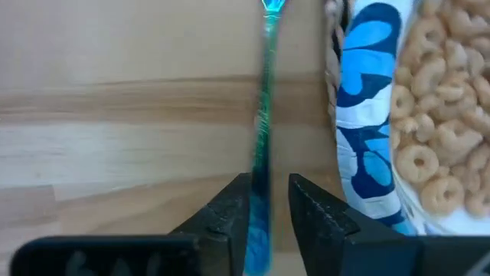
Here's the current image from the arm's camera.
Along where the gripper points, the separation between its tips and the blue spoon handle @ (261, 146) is 0.01 m.
